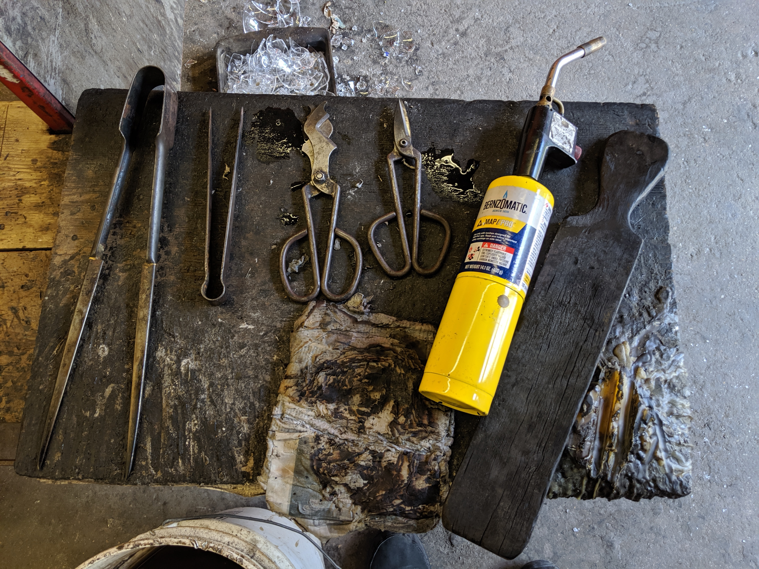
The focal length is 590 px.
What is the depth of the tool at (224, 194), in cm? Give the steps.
Opposite edges: (212, 111), (202, 295)
Real size parallel to the image plane ≈ 21.1 cm
Apparent size = sqrt((212 - 202)^2 + (295 - 111)^2) = 184 px
Depth = focal length * real size / apparent size = 590 * 21.1 / 184 = 67.7 cm
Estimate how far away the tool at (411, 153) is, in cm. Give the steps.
Opposite edges: (398, 99), (428, 274)
Real size parallel to the image plane ≈ 20.5 cm
Apparent size = sqrt((428 - 398)^2 + (274 - 99)^2) = 178 px
Depth = focal length * real size / apparent size = 590 * 20.5 / 178 = 67.9 cm
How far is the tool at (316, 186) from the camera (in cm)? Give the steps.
Opposite edges: (325, 102), (325, 296)
Real size parallel to the image plane ≈ 22.3 cm
Apparent size = 296 - 102 = 194 px
Depth = focal length * real size / apparent size = 590 * 22.3 / 194 = 67.8 cm
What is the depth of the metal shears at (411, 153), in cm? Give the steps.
Opposite edges: (395, 107), (447, 249)
Real size parallel to the image plane ≈ 17.4 cm
Apparent size = sqrt((447 - 395)^2 + (249 - 107)^2) = 151 px
Depth = focal length * real size / apparent size = 590 * 17.4 / 151 = 68.0 cm
